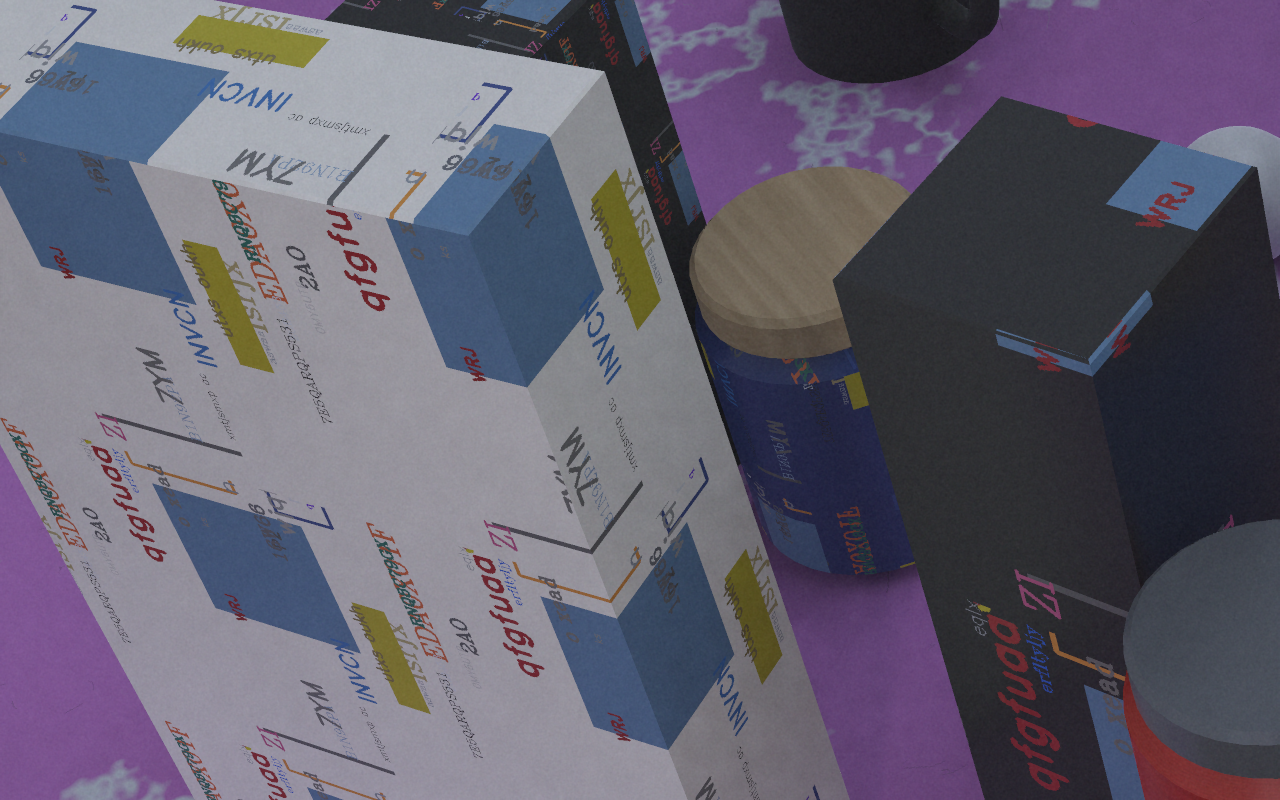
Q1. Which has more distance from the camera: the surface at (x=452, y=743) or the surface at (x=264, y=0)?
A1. the surface at (x=264, y=0)

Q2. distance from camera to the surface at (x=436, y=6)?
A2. about 0.885 metres

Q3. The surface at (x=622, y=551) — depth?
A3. about 0.729 metres

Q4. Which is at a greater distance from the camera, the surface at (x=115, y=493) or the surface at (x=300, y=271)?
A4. the surface at (x=115, y=493)

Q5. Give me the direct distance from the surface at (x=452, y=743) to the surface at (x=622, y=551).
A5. about 0.114 metres

